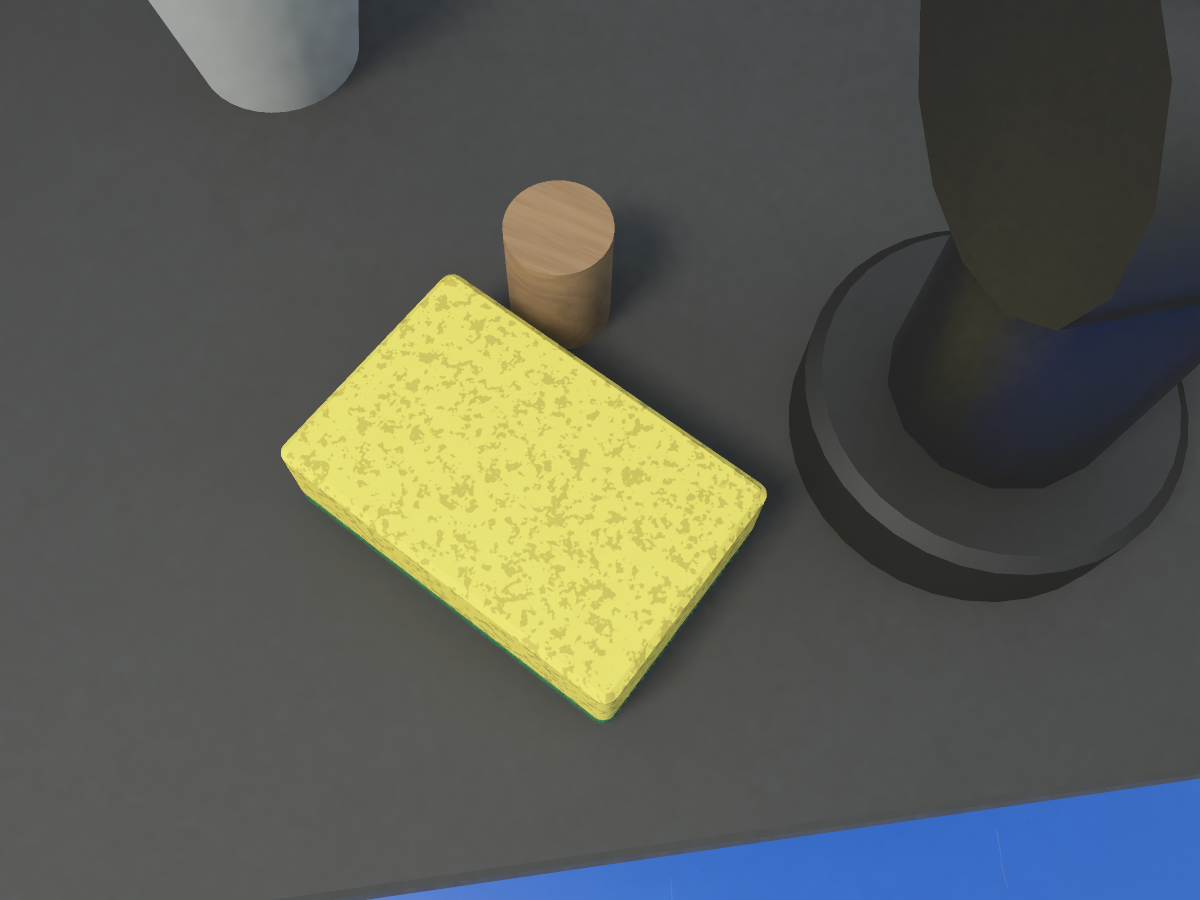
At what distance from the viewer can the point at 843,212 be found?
0.385 meters

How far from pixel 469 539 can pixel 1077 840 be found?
1052 mm

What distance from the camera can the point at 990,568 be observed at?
0.304 m

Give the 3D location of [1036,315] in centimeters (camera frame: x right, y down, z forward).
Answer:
(7.8, -2.4, 20.4)

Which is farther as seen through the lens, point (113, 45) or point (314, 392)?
point (113, 45)

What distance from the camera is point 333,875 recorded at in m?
0.301

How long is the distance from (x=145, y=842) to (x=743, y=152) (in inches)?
11.12

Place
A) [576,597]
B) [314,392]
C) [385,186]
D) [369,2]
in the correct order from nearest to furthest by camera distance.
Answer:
[576,597]
[314,392]
[385,186]
[369,2]

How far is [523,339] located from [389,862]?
14.6cm

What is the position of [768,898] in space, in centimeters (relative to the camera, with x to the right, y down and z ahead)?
(16.5, 43.8, 111.8)

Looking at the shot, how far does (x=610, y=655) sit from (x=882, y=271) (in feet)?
0.457

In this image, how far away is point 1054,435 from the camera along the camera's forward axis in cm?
27.7

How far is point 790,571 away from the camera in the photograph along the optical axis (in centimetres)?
33.6

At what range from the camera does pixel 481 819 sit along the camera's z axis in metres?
0.307

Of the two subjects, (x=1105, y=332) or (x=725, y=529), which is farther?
(x=725, y=529)

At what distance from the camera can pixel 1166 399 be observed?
321 mm

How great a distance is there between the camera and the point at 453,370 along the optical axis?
12.66 inches
